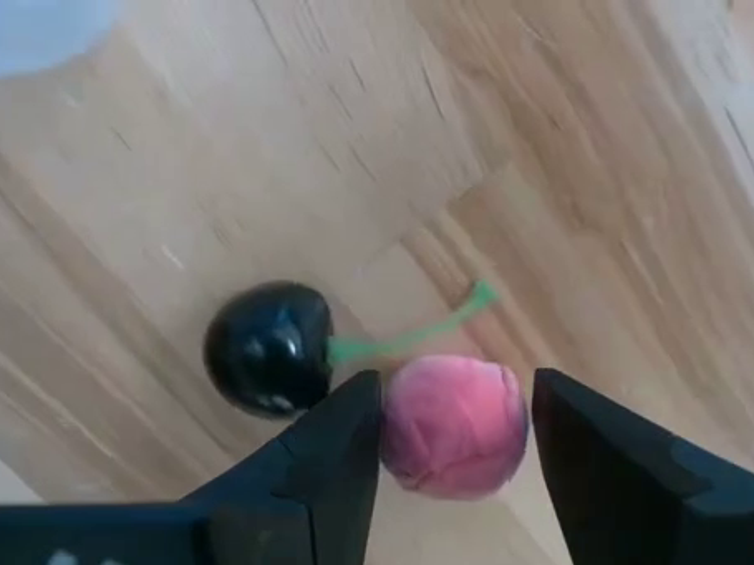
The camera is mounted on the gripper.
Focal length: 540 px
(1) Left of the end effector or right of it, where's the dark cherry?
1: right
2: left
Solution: 2
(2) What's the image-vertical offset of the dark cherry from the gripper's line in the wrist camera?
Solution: 1.7 centimeters up
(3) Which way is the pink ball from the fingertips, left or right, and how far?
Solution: 0.2 centimeters left
